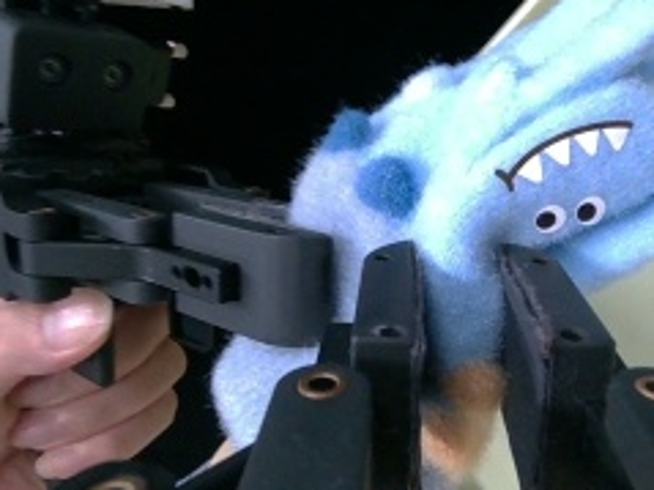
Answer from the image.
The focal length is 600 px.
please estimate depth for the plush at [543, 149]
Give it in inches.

3.4 inches.

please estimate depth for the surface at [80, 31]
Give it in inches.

6.9 inches.

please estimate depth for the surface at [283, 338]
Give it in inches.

4.8 inches.

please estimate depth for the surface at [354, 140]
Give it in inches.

5.1 inches.

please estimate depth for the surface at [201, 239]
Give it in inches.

5.3 inches.

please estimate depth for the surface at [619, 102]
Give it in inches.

3.3 inches.

